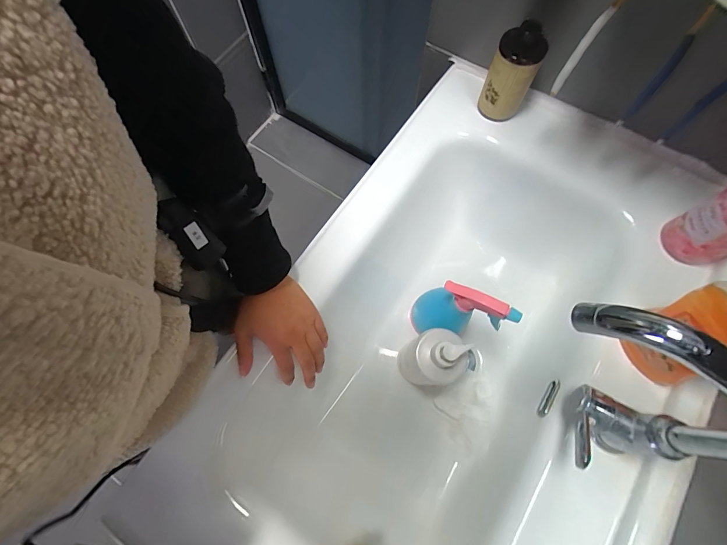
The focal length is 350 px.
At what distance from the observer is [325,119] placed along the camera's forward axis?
1.35 m

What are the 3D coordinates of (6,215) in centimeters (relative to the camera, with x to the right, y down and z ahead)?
(-14.4, -2.3, 14.1)

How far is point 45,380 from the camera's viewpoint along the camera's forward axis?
0.496 ft

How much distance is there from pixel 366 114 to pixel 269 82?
1.620 ft

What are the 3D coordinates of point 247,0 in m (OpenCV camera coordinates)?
(-0.361, -0.851, 1.092)

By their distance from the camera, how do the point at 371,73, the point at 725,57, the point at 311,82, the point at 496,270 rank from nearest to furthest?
the point at 725,57 → the point at 496,270 → the point at 371,73 → the point at 311,82

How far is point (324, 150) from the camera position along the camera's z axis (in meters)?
1.51

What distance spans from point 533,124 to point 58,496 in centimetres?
65.7

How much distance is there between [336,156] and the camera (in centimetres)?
149.6

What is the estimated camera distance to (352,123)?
1237mm

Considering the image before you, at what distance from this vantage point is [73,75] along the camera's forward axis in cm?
14.9

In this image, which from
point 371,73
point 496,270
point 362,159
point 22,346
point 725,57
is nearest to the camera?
point 22,346

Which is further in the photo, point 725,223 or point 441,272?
point 441,272

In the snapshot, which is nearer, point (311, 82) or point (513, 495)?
point (513, 495)

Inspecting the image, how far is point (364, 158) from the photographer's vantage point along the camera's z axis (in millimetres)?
1410

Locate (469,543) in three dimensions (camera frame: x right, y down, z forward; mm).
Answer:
(125, 319, 411)

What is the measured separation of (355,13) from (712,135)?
77.1 centimetres

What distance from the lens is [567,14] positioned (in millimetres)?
428

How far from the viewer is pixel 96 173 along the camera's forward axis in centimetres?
16.7

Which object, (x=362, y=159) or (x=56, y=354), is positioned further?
(x=362, y=159)

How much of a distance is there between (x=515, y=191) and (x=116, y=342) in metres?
0.57

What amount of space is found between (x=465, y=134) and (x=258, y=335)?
17.32 inches

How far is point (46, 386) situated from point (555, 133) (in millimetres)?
639
